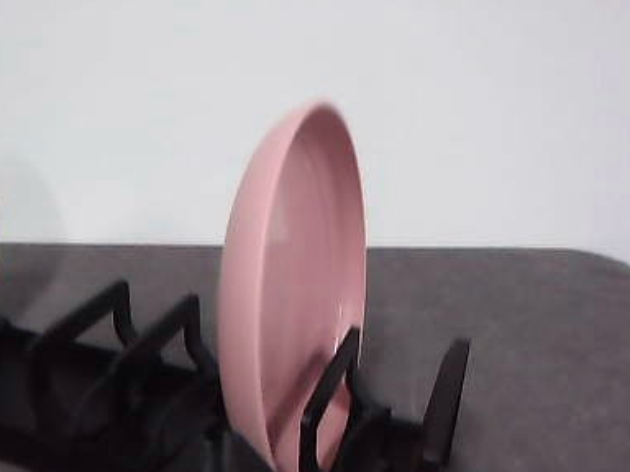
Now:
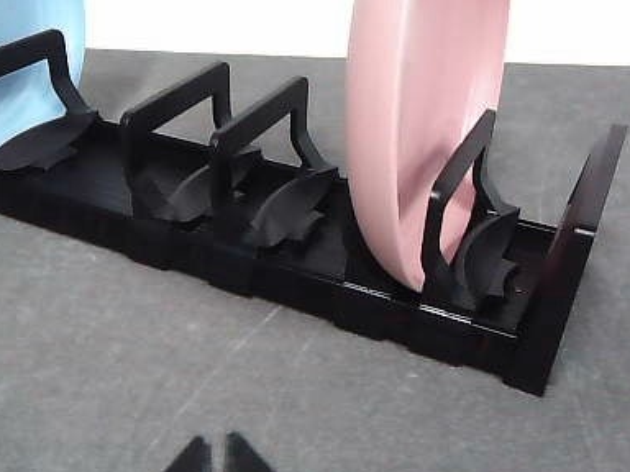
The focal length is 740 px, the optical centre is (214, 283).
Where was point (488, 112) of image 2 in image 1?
[353, 329]
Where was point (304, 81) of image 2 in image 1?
[194, 299]
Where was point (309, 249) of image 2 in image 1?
hidden
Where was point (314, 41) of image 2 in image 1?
[212, 232]
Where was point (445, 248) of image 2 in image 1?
[323, 458]
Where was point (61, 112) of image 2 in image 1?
out of view
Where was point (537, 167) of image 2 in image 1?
[410, 355]
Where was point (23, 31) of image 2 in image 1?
out of view
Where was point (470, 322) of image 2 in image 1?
out of view
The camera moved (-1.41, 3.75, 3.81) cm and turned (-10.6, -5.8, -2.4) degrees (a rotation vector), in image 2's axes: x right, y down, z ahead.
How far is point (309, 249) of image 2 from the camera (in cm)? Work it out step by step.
In image 1: hidden, so can't triangulate
Depth by eye ≈ 39.3 cm
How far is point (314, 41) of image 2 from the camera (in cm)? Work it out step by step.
In image 1: (212, 232)
Lens distortion: small
Corrected for the turn = (212, 232) rotated by (10.6, 5.8, 2.4) degrees = (294, 92)
Disparity in y = 92 − 41 = 51 px
Pixels from centre = 92 − 283 = -191 px
Depth = (focal length × move down − pixels from centre × move ahead) / disparity = (740 × 3.75 − (-191) × 3.81) / 51 = (2775 − (-727.71)) / 51 = 3502.71 / 51 = 68.7 cm
